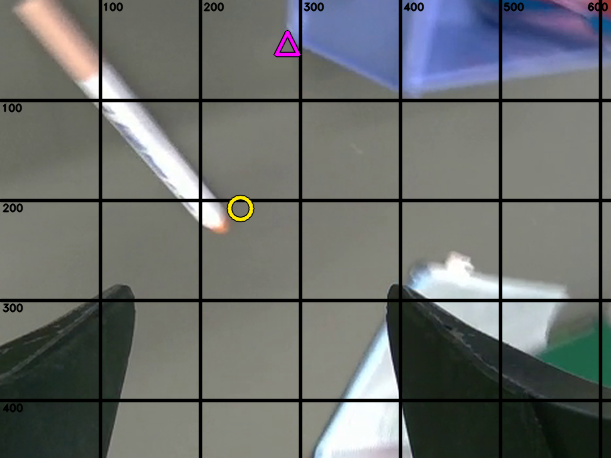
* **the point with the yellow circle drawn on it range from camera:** 25.5cm
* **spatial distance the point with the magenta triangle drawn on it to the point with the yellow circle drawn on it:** 8.1cm
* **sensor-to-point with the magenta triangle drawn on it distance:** 22.7cm
